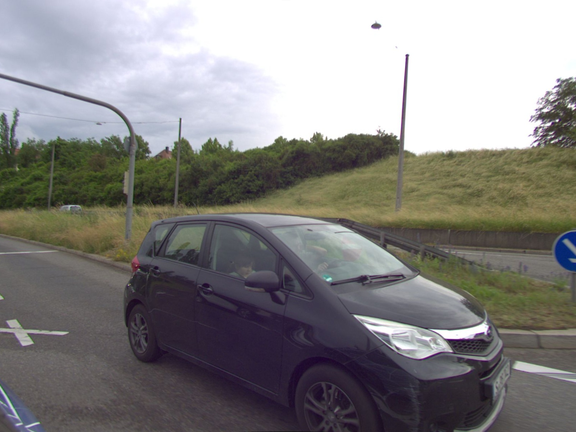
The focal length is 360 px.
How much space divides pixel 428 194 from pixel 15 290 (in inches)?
994

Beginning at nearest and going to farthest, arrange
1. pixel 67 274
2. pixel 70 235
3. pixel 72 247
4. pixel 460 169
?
1. pixel 67 274
2. pixel 72 247
3. pixel 70 235
4. pixel 460 169

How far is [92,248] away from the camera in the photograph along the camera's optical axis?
1439 cm

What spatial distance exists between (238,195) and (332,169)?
10.9 m

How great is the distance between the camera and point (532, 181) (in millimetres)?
25526

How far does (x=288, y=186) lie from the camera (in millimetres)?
39421

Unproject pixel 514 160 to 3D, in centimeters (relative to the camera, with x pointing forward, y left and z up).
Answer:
(3003, -1894, 456)

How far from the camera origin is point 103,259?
1245 centimetres

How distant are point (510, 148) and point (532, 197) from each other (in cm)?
1451

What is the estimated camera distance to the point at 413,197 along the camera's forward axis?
87.4 feet

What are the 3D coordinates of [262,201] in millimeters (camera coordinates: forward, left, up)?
(36121, 2492, 1382)

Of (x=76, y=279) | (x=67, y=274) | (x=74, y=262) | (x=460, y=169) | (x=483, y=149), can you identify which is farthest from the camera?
(x=483, y=149)

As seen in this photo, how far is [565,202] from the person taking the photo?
20521mm

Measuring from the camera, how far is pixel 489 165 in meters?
30.0

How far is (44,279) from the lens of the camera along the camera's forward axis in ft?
31.2

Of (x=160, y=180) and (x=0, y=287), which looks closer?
(x=0, y=287)

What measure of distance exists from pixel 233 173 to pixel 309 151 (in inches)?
339

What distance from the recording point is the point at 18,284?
899 cm

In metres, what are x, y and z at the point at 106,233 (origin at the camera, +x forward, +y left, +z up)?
(15.03, 7.61, -0.72)

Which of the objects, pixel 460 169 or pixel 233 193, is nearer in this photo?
pixel 460 169

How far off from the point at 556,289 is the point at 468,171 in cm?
2620

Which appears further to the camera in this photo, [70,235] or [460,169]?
[460,169]

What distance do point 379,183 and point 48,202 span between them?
5324 cm
